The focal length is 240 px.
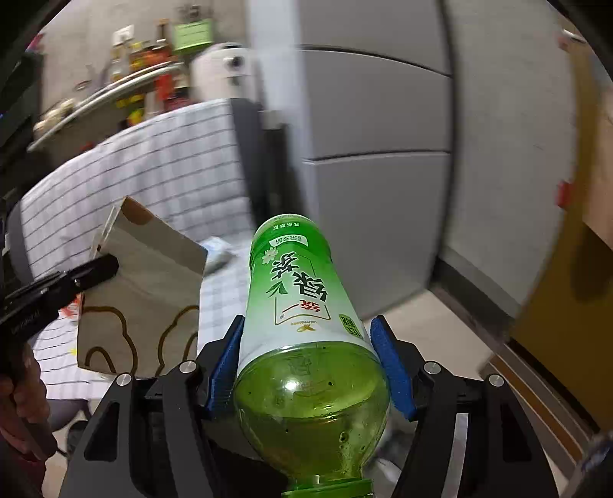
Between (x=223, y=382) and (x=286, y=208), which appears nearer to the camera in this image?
(x=223, y=382)

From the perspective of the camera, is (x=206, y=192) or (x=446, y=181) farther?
(x=446, y=181)

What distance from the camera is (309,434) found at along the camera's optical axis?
0.06m

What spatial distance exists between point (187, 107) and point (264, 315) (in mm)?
558

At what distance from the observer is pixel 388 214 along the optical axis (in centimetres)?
64.9

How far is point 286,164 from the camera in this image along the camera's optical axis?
62.3 centimetres

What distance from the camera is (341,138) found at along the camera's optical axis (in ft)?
1.59

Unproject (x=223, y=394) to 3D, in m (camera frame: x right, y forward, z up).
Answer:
(-0.031, 0.073, -0.049)

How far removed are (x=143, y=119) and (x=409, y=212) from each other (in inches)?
39.46

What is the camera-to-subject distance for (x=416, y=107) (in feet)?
1.64

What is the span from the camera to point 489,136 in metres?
0.51

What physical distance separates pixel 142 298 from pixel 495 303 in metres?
1.00

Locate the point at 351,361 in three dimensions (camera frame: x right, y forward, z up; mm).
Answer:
(15, 77, -35)

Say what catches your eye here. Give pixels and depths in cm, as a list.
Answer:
- flat grey paper bag (142, 303): 15.2 cm
- refrigerator (376, 153): 53.7 cm
- green bottle (303, 330): 8.3 cm

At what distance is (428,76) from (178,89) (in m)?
0.75

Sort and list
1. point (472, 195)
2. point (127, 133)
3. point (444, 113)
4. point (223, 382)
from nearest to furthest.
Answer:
point (223, 382) → point (127, 133) → point (444, 113) → point (472, 195)

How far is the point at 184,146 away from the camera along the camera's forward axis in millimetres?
421

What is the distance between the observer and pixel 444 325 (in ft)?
2.62
